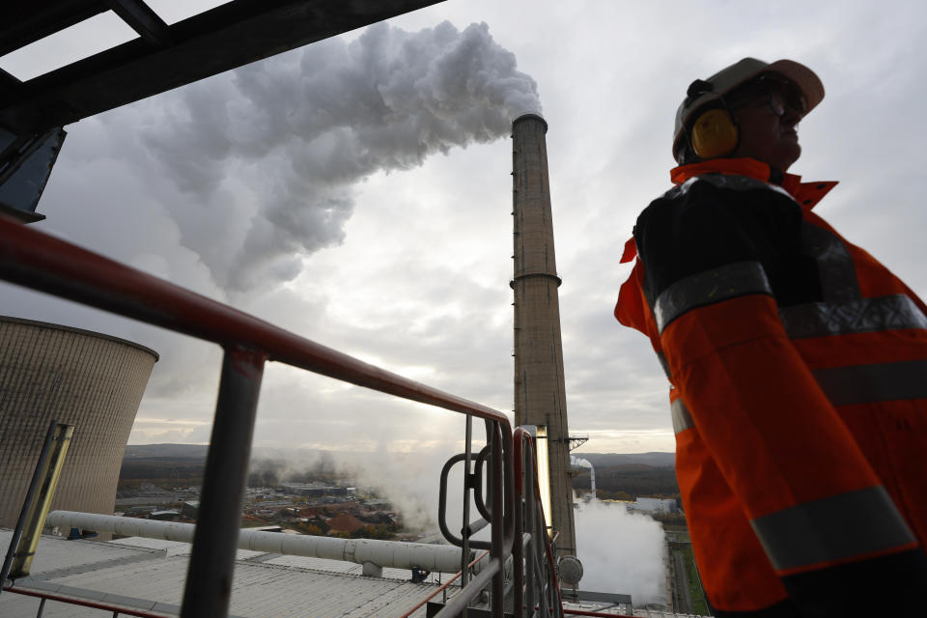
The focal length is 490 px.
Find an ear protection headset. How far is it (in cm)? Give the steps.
Position in the image: (712, 126)
Endpoints: (700, 79), (718, 155)
Span in pixels = sqrt((718 - 700)^2 + (155 - 79)^2) = 78 px
True span ≈ 12.9 cm
Distance = focal length * true span / span in pixels = 490 * 12.9 / 78 = 81.0 cm
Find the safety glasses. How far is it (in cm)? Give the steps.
Position in the image: (770, 96)
Endpoints: (728, 95), (804, 100)
Span in pixels = sqrt((804 - 728)^2 + (100 - 95)^2) = 76 px
True span ≈ 13.1 cm
Distance = focal length * true span / span in pixels = 490 * 13.1 / 76 = 84.5 cm
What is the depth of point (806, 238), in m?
0.666
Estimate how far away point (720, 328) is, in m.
0.546
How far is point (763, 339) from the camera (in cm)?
52.8
